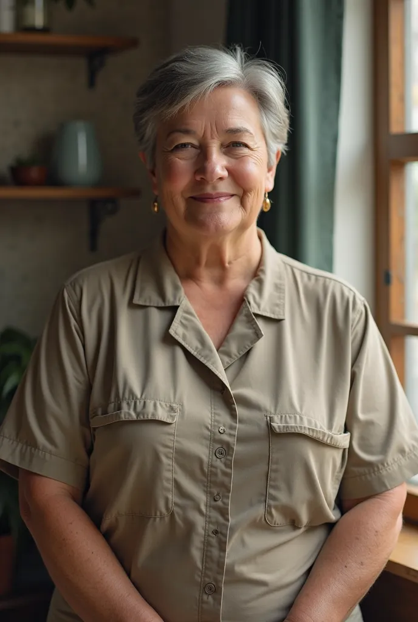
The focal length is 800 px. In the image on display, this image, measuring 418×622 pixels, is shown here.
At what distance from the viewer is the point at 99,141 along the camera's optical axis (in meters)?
2.78

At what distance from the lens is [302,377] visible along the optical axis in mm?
1648

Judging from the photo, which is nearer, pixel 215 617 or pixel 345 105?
pixel 215 617

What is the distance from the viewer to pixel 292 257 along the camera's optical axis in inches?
79.1

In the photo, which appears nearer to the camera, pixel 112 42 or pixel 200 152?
pixel 200 152

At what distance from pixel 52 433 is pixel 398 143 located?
1.11 m

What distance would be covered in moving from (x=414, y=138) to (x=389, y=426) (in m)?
0.74

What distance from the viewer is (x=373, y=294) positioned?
2150 millimetres

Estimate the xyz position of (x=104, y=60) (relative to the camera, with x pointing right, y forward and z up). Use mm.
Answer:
(-347, 2664, 831)

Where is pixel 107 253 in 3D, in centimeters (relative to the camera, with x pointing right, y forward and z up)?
(-36, 283, 20)

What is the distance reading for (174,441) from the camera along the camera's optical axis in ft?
5.14

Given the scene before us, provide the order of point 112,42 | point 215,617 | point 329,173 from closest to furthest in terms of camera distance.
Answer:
point 215,617 → point 329,173 → point 112,42

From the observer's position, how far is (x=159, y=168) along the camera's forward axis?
172 cm

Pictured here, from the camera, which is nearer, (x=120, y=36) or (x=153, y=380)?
(x=153, y=380)

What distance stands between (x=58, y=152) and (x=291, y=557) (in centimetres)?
153

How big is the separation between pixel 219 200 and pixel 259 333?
284 millimetres

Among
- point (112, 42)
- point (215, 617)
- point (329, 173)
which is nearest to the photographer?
point (215, 617)

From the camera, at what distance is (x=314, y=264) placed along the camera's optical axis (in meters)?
2.01

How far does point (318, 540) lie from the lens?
168 centimetres

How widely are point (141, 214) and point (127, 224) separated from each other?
0.22 ft

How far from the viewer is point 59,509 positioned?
5.28 feet

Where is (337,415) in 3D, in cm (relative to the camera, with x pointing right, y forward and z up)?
(26, 164, -21)

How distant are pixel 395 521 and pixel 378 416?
220 mm
